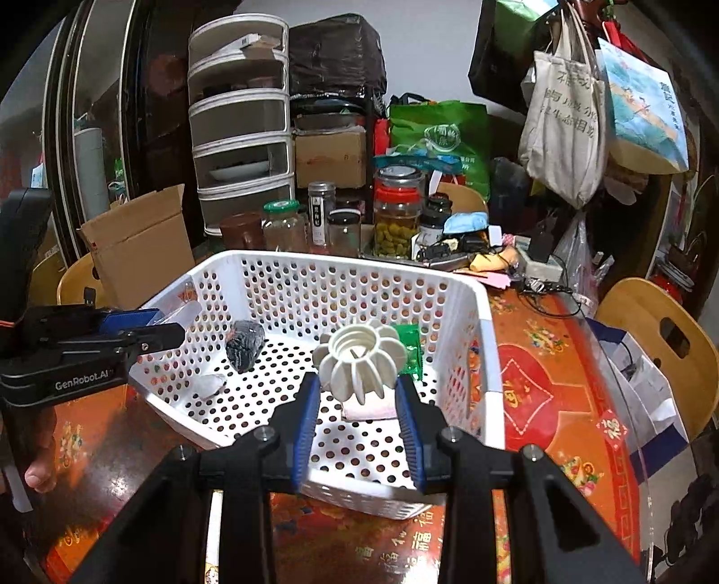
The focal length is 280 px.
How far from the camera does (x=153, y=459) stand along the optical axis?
202 mm

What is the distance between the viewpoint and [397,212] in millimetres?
494

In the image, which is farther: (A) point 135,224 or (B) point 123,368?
(A) point 135,224

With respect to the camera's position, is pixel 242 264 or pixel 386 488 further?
pixel 242 264

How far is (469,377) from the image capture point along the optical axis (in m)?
0.19

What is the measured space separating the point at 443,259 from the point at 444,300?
236 mm

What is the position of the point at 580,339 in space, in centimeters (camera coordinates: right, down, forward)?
(37.6, 5.2, 34.9)

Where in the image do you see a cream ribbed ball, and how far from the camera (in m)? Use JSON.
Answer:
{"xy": [362, 364], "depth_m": 0.114}

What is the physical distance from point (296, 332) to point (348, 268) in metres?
0.12

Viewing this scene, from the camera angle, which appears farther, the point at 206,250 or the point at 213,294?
the point at 206,250

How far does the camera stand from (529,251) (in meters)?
0.51

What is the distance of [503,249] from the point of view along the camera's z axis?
0.52m

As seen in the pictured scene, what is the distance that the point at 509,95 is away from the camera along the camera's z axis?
55.8 centimetres

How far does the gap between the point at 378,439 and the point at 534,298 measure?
1.325 ft

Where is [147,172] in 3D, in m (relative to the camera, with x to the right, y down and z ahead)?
(-0.783, -0.510, 0.718)

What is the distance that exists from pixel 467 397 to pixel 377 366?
10.2cm

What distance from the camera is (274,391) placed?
280 millimetres

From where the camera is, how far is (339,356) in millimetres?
121
